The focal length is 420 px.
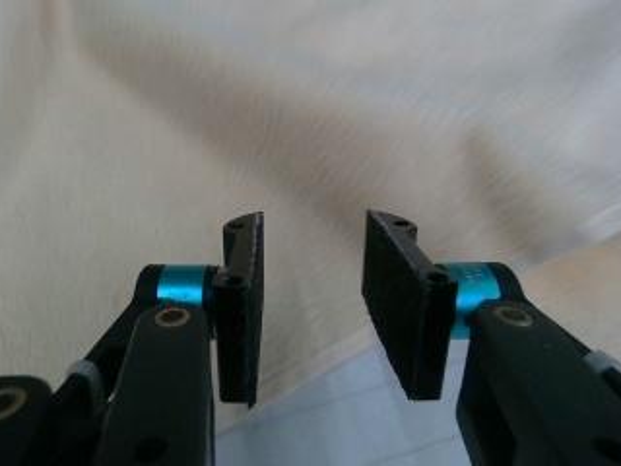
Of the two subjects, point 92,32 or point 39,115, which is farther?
point 92,32

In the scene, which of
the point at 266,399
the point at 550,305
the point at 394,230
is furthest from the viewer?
the point at 550,305

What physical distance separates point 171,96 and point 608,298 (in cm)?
17.8

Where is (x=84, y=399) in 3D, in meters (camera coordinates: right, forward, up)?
(-0.034, 0.060, -0.025)

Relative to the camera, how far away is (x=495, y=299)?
7.7 centimetres

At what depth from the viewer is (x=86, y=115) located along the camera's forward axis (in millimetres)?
156

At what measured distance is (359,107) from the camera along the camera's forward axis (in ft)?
0.575

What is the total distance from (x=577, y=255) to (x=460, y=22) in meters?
0.119

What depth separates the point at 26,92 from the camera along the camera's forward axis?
6.21 inches

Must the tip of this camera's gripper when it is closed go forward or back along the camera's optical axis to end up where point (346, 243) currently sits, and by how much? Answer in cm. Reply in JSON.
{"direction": "forward", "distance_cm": 3.5}

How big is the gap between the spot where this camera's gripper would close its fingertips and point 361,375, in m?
0.044

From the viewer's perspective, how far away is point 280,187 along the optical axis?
154 mm

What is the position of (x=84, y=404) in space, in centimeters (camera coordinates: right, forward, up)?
(-3.4, 6.0, -2.6)

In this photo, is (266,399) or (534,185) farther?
(534,185)

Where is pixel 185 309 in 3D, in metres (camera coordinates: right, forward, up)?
(-0.021, 0.071, -0.013)

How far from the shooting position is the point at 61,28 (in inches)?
6.86

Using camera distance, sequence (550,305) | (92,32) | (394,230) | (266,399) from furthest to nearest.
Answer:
(92,32)
(550,305)
(266,399)
(394,230)

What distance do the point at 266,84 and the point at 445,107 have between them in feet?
0.246

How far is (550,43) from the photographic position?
206 mm

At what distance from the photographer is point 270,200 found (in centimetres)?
15.1

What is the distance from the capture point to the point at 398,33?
0.197 metres

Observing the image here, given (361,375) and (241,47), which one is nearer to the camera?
(361,375)

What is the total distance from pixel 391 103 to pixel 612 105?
3.89 inches

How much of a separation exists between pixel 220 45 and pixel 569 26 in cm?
16.7

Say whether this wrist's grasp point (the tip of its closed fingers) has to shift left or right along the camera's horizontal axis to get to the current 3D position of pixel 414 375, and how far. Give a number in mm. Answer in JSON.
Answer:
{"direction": "right", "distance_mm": 21}

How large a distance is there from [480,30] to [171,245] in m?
0.173

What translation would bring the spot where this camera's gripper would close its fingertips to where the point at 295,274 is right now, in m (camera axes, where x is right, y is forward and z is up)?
(-0.003, 0.028, -0.007)
